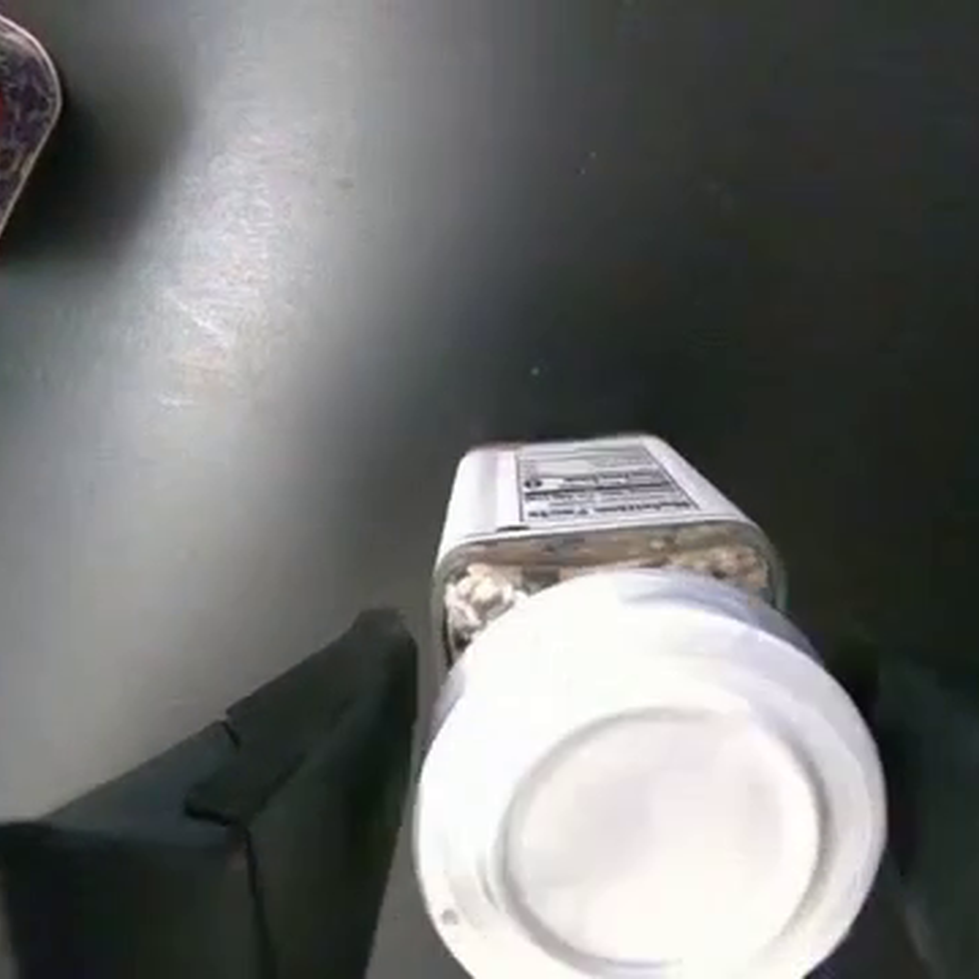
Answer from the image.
the round white-lidded jar near <654, 798> distance (gripper tips):
3 centimeters
